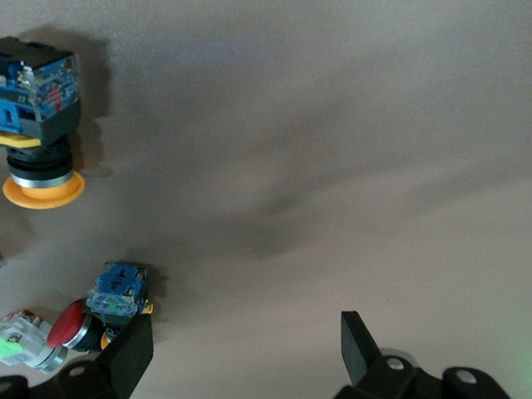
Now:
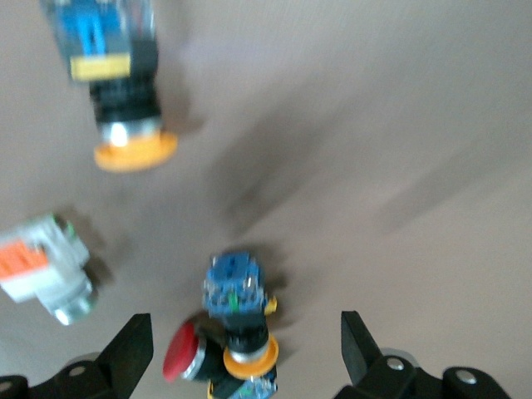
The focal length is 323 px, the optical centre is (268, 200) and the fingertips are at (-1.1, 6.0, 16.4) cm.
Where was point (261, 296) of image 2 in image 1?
[137, 307]
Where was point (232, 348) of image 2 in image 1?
[107, 334]
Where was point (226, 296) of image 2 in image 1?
[107, 302]
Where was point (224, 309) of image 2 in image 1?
[104, 309]
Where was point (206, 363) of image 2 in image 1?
[85, 339]
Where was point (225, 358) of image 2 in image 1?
[102, 339]
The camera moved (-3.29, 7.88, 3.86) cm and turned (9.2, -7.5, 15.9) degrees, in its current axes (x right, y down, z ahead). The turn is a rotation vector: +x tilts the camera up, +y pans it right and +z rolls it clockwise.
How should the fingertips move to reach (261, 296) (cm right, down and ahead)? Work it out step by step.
Match in image 1: (137, 307)
Lens distortion: small
Without the rotation = (137, 307) rotated by (-9.2, 7.5, -15.9) degrees = (218, 390)
Parallax in y = 390 − 296 = 94 px
Pixels from centre = 390 − 200 = 190 px
Depth = (focal length × move down − pixels from centre × move ahead) / parallax = (323 × 7.88 − 190 × 3.86) / 94 = (2545.24 − 733.4) / 94 = 1811.84 / 94 = 19.3 cm
Right of the camera = (x − centre x) × depth / focal length = (261 − 268) × 19.3 / 323 = -0.4 cm
Down from the camera = (y − centre y) × depth / focal length = (296 − 200) × 19.3 / 323 = 5.7 cm
Offset = (right, down, depth) − fingertips = (-0.4, 5.7, 19.3) − (-1.1, 6.0, 16.4) = (0.7, -0.3, 2.9) cm
If I closed now, would that point be between the fingertips? no
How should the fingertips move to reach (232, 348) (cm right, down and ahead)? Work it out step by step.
Match in image 1: (107, 334)
Lens distortion: small
Without the rotation = (107, 334) rotated by (-9.2, 7.5, -15.9) degrees = (195, 427)
Parallax in y = 427 − 348 = 79 px
Pixels from centre = 427 − 200 = 227 px
Depth = (focal length × move down − pixels from centre × move ahead) / parallax = (323 × 7.88 − 227 × 3.86) / 79 = (2545.24 − 876.22) / 79 = 1669.02 / 79 = 21.1 cm
Right of the camera = (x − centre x) × depth / focal length = (232 − 268) × 21.1 / 323 = -2.4 cm
Down from the camera = (y − centre y) × depth / focal length = (348 − 200) × 21.1 / 323 = 9.7 cm
Offset = (right, down, depth) − fingertips = (-2.4, 9.7, 21.1) − (-1.1, 6.0, 16.4) = (-1.3, 3.7, 4.7) cm
If I closed now, would that point be between the fingertips? no
